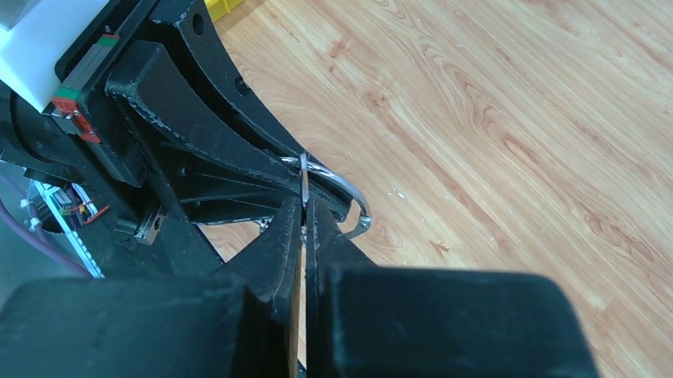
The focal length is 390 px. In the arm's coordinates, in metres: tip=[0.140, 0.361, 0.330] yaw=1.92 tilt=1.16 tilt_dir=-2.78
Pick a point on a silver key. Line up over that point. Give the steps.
Silver key: pixel (304, 182)
Going straight down, the gripper lands at: (309, 251)
Error right in the picture ≈ 0.006 m
Error up in the picture ≈ 0.013 m
Picture right, in the arm's axes = (cos(yaw), sin(yaw)) = (cos(1.92), sin(1.92)) = (-0.342, 0.940)
Picture up, in the arm's axes = (-sin(yaw), cos(yaw)) = (-0.940, -0.342)
Move = error right × picture right + error up × picture up = 0.006 × (-0.342, 0.940) + 0.013 × (-0.940, -0.342) = (-0.014, 0.001) m
Goal = tip + move = (0.140, 0.361) + (-0.014, 0.001) = (0.126, 0.362) m
Length of the move = √((-0.014)² + 0.001²) = 0.014 m
Lined up already (within 0.02 m)? 0.014 < 0.02, so yes
